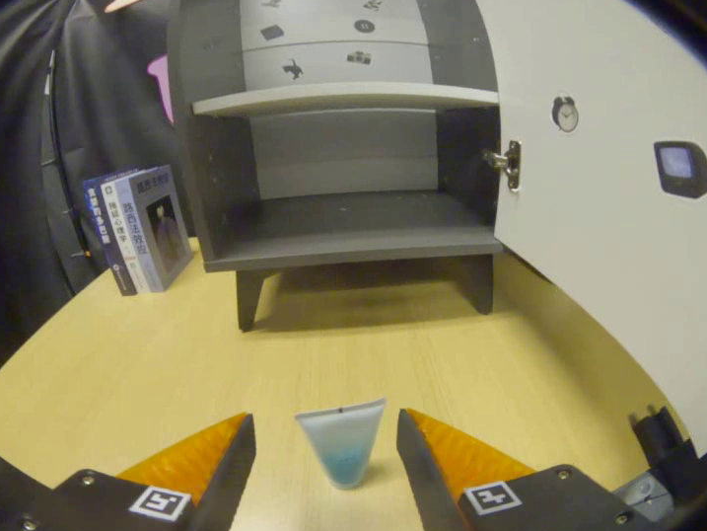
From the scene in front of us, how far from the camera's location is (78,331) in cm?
38.8

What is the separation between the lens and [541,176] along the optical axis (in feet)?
0.824

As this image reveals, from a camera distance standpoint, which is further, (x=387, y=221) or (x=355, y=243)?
(x=387, y=221)

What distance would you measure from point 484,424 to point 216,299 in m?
0.419

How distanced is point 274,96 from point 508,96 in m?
0.237

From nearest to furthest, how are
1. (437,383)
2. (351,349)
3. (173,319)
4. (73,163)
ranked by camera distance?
(437,383)
(351,349)
(173,319)
(73,163)

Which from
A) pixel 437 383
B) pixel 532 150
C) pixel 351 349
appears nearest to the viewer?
pixel 532 150

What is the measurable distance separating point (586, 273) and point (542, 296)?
27.3 cm

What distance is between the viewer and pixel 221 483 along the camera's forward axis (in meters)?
0.074

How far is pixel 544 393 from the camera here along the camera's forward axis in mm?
273

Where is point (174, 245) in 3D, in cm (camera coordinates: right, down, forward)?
(-34.2, -5.2, 55.4)

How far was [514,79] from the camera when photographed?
0.792ft

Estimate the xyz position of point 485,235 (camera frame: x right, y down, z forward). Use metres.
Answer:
(0.159, -0.044, 0.367)

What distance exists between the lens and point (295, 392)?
297 millimetres

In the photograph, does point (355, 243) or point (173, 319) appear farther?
point (173, 319)

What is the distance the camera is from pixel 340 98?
31.5 cm

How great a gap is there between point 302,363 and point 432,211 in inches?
11.90

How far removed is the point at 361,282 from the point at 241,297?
19.0cm

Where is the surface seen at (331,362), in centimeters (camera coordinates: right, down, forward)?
(-2.3, 12.2, 33.8)

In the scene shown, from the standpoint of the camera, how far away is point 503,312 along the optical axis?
41.7cm

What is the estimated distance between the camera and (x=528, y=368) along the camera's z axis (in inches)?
12.23

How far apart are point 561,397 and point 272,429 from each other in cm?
29.7
